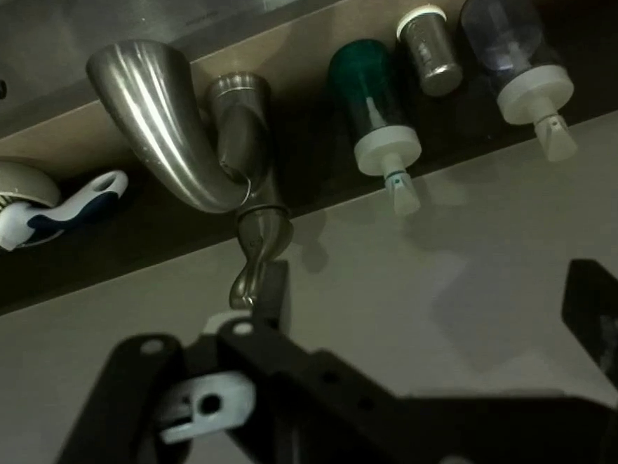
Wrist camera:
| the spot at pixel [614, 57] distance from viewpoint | 48.1 centimetres |
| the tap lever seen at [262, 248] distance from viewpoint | 42.1 centimetres |
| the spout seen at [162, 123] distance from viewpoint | 26.3 centimetres |
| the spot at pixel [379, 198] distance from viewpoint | 53.3 centimetres |
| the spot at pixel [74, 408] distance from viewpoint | 56.2 centimetres |
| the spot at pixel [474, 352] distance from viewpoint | 45.3 centimetres |
